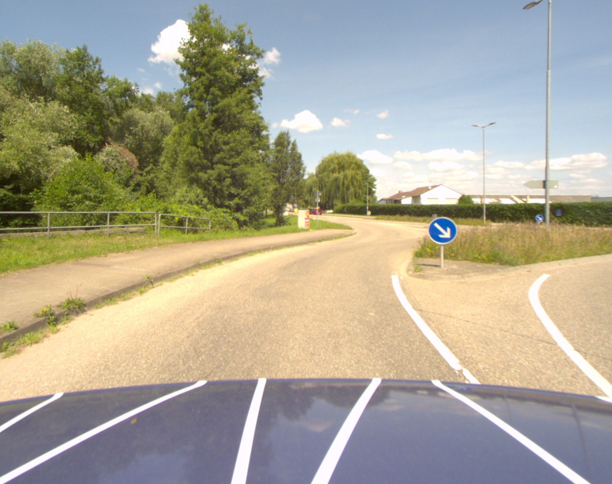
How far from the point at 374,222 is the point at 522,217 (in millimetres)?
16355

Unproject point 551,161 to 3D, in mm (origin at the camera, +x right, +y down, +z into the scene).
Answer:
(9743, -3307, 14852)

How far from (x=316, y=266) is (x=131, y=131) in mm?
33677

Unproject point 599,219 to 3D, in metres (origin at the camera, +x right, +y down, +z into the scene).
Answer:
(27.66, -2.36, 36.40)

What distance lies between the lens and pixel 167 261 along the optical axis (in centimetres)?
925

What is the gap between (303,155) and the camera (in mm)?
34959

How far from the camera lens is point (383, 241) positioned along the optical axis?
64.4 feet

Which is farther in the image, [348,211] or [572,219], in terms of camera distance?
[348,211]

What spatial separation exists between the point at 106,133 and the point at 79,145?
6037mm

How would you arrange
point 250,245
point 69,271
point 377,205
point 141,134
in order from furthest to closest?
point 377,205 > point 141,134 > point 250,245 > point 69,271

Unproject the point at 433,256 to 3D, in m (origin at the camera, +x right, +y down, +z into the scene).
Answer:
(3.61, 0.38, 10.59)

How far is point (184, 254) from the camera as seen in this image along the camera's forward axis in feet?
34.6

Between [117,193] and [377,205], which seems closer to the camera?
[117,193]

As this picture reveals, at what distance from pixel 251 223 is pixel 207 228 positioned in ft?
15.0

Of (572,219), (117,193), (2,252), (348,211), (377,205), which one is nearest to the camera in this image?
(2,252)

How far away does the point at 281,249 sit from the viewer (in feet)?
47.2

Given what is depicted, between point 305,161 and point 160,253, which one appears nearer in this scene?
point 160,253

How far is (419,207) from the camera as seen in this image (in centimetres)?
5659

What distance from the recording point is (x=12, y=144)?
71.7 ft

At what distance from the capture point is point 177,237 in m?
14.3

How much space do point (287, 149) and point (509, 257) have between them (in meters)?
27.8

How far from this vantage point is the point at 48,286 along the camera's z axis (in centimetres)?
592

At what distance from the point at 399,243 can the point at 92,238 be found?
14.1 m
